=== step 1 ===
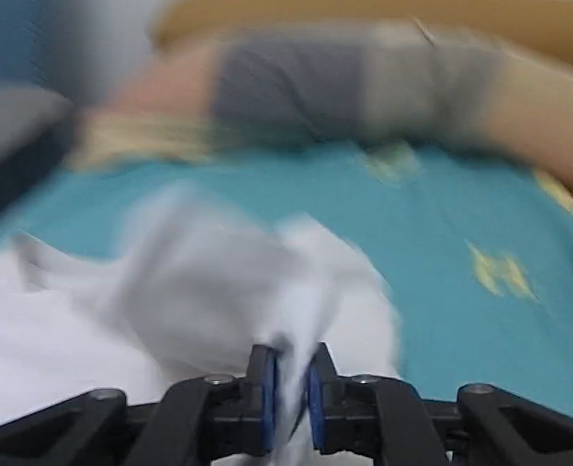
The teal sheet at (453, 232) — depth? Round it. Around 15 inches
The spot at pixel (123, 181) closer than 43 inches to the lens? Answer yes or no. Yes
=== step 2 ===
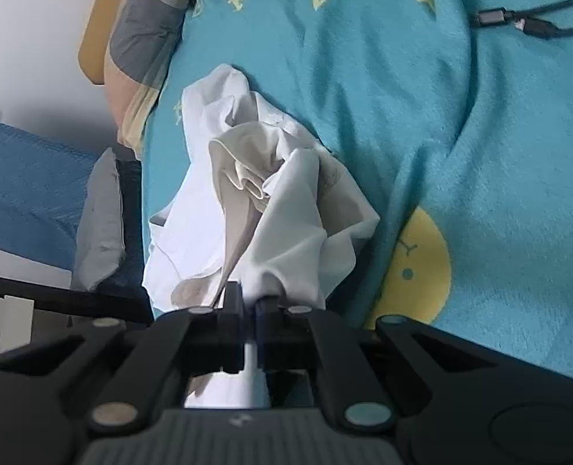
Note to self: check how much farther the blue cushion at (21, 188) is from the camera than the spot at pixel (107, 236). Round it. Around 8 inches
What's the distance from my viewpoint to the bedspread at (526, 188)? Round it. Around 7 inches
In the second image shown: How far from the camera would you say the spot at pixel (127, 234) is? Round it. Around 40 inches
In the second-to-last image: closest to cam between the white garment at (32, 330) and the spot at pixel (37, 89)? The white garment at (32, 330)
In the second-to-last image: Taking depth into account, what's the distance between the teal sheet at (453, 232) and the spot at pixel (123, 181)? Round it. Around 12 inches
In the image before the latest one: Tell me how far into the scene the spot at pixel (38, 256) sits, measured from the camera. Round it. Around 12 inches
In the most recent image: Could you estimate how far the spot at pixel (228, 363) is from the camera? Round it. Around 4 inches
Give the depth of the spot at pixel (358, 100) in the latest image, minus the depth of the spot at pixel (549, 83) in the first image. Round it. -9 inches
